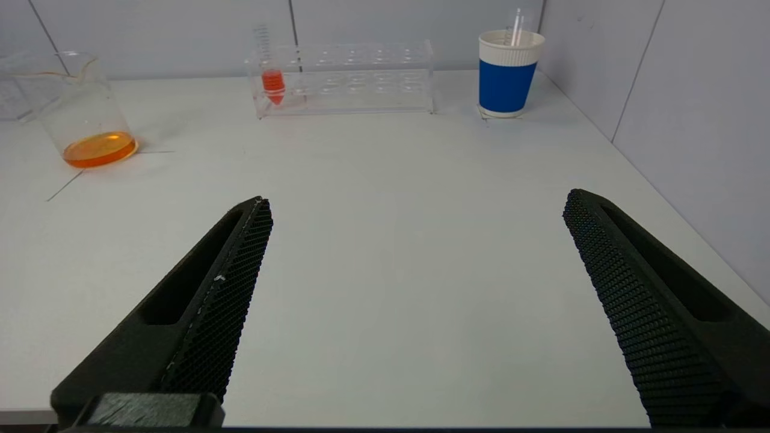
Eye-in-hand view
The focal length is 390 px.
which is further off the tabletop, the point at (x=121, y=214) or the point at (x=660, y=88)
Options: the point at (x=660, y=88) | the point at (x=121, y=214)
the point at (x=660, y=88)
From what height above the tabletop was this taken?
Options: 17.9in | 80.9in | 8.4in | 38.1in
8.4in
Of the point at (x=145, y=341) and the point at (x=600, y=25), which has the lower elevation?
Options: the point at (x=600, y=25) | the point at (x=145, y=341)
the point at (x=600, y=25)
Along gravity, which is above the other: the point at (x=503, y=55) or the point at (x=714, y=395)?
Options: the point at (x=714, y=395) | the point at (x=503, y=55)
the point at (x=714, y=395)
